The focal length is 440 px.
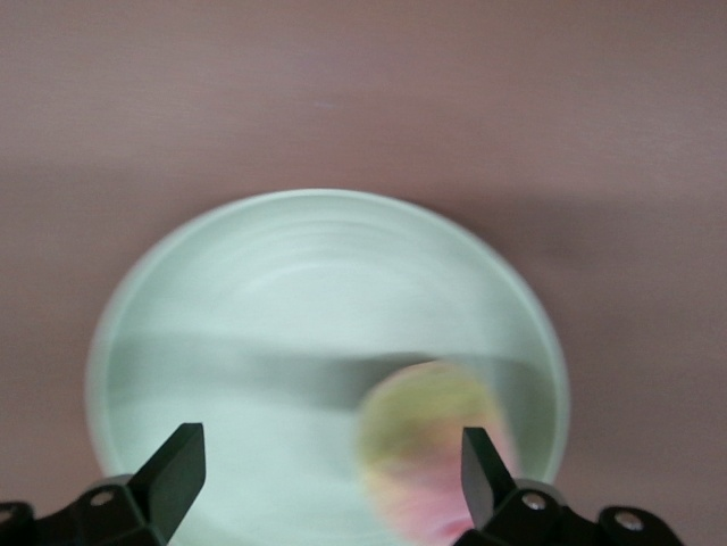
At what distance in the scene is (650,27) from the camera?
0.619 feet

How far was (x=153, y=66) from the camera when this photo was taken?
19.8 centimetres

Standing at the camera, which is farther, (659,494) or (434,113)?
(659,494)

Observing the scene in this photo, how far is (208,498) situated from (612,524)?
0.714 ft

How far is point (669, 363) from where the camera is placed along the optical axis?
0.742 ft

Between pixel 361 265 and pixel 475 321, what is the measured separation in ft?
0.202

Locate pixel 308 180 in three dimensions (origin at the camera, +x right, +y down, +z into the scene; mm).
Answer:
(-27, -45, 208)

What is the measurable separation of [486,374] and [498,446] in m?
0.049

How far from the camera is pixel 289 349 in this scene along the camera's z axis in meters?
0.226

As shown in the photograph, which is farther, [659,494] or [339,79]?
[659,494]

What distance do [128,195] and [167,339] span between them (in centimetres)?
7.3

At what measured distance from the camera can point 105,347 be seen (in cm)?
20.5

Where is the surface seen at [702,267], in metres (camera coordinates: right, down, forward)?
(0.165, -0.003, 0.213)

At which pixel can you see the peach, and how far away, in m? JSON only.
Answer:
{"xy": [437, 449], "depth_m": 0.173}

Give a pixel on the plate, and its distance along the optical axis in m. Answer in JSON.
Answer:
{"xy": [285, 286], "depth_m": 0.216}

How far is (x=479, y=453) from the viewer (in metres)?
0.127

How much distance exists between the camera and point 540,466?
0.217 m

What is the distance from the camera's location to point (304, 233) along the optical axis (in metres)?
0.204

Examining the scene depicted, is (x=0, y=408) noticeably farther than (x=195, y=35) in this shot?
Yes
